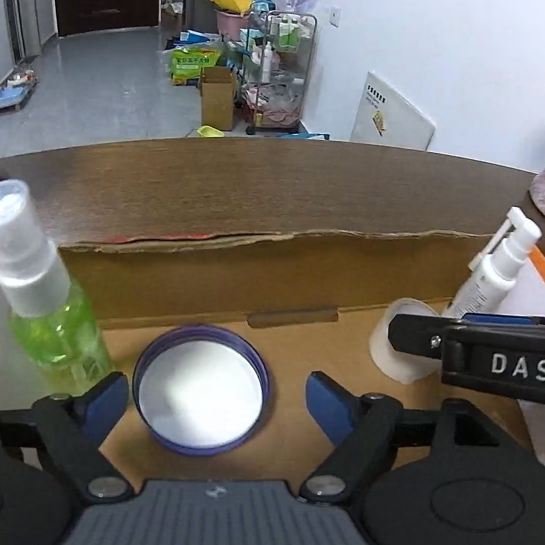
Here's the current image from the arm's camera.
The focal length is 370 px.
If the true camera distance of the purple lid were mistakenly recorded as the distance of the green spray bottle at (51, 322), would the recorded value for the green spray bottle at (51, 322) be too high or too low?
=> Too high.
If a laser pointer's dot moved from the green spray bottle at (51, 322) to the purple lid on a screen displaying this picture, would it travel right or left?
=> Right.
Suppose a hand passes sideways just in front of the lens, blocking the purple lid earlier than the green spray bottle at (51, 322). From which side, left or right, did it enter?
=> Right.
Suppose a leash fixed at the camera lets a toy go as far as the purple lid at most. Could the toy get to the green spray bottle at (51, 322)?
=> Yes.
